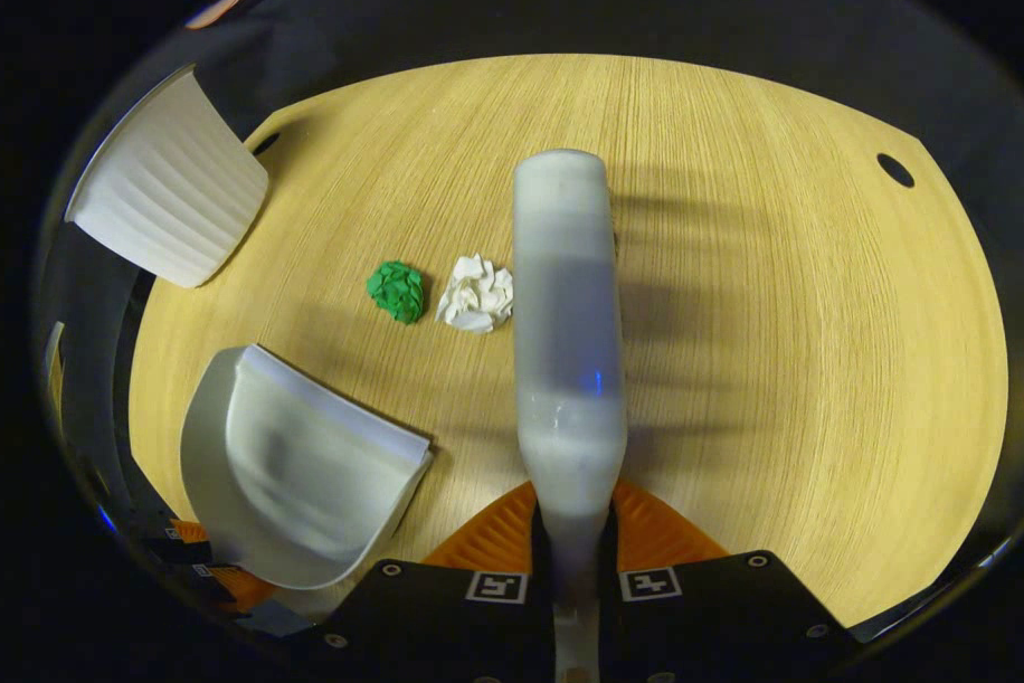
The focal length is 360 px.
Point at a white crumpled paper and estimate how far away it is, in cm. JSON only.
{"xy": [475, 293], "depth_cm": 19.0}
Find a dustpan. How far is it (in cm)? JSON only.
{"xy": [302, 468], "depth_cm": 17.7}
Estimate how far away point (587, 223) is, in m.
0.120
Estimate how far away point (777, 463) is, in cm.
16.1
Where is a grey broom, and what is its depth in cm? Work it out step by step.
Location: (568, 323)
Edge pixels: (517, 428), (624, 423)
Apparent span = sqrt((624 - 517)^2 + (428 - 423)^2) = 107 px
True span: about 3.5 cm
Depth = focal length * true span / apparent span = 360 * 3.5 / 107 = 11.8 cm
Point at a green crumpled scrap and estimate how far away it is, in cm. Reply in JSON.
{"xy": [396, 291], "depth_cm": 20.0}
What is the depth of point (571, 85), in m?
0.294
